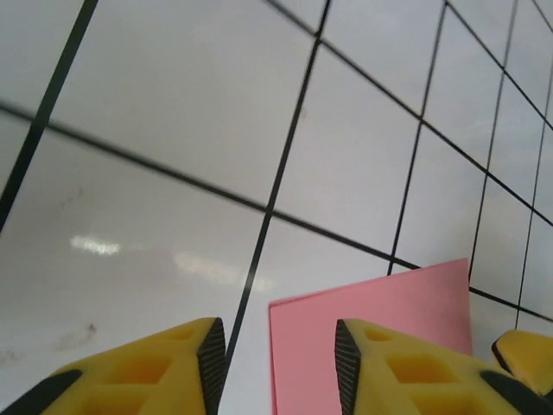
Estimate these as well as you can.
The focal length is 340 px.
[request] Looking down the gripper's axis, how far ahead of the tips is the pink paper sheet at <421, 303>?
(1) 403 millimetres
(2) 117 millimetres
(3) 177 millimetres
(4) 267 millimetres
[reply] (2) 117 millimetres
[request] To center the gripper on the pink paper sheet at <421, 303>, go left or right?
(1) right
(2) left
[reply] (1) right
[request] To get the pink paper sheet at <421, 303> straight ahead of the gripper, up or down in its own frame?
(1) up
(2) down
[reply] (2) down
